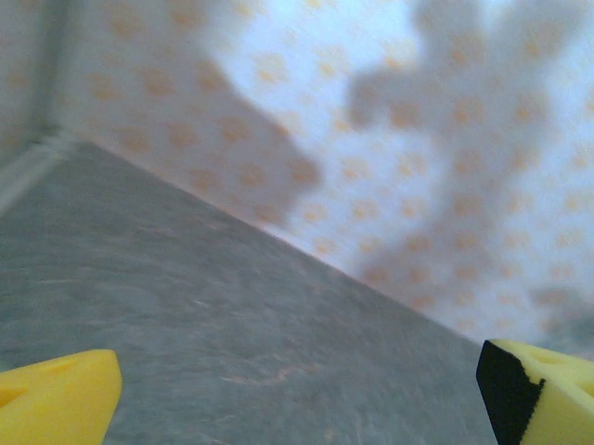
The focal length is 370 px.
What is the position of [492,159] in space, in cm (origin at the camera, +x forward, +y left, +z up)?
(61.2, -33.7, 10.7)

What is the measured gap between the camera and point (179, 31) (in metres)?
0.528

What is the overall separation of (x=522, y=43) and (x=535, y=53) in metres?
0.025

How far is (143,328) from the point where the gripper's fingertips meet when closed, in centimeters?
46.2

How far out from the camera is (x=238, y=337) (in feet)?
1.855

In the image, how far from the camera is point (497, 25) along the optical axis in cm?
48.3

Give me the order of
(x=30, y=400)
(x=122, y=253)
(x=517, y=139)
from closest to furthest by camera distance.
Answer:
1. (x=30, y=400)
2. (x=122, y=253)
3. (x=517, y=139)

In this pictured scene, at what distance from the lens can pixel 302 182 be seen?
2.229ft

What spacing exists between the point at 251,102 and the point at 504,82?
381mm

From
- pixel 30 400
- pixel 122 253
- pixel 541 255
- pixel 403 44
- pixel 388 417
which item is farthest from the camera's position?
pixel 541 255

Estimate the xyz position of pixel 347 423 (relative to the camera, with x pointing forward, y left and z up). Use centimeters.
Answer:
(58.1, -8.8, -32.0)

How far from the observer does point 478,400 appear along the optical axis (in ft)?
2.633

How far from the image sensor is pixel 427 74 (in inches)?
21.00

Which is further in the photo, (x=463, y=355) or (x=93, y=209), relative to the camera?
(x=463, y=355)

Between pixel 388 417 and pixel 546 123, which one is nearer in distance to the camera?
pixel 546 123

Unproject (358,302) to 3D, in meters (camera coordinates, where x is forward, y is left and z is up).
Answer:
(0.777, -0.141, -0.169)

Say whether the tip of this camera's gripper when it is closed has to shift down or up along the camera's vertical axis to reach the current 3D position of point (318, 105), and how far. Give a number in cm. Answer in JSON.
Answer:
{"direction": "up", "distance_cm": 22.3}

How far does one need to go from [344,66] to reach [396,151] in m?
0.170

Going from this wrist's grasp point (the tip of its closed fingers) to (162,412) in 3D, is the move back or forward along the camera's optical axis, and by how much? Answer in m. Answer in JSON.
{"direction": "forward", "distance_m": 0.351}

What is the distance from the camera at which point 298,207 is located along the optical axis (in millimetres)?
718

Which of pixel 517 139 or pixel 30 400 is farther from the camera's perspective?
pixel 517 139

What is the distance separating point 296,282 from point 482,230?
1.237ft

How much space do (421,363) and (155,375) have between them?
21.80 inches

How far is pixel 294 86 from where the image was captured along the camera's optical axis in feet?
1.854

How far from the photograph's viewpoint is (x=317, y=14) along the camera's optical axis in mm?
497

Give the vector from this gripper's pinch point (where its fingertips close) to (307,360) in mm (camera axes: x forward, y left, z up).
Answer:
(520, -24, -196)

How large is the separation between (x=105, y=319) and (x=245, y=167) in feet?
1.116
